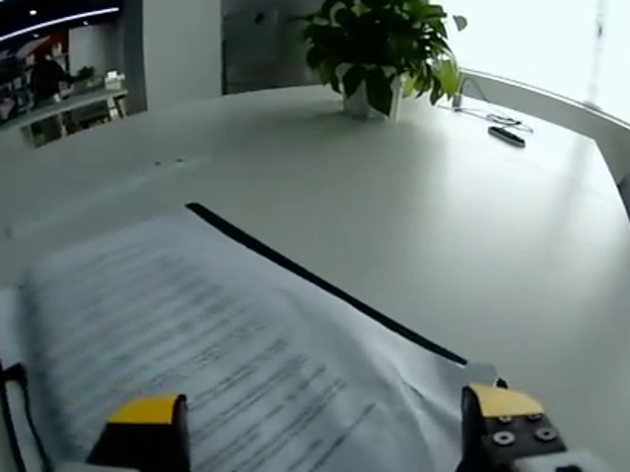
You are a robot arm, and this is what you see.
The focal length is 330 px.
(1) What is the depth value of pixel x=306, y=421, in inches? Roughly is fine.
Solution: Looks like 5 inches.
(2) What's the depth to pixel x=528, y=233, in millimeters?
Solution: Estimated at 292 millimeters.
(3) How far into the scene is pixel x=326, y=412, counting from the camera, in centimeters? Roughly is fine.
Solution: Roughly 13 centimeters.
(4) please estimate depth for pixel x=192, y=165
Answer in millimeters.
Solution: Close to 421 millimeters.
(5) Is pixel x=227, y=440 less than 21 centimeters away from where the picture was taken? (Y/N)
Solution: Y.
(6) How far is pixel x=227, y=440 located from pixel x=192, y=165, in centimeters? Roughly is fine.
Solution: It comes to 38 centimeters.
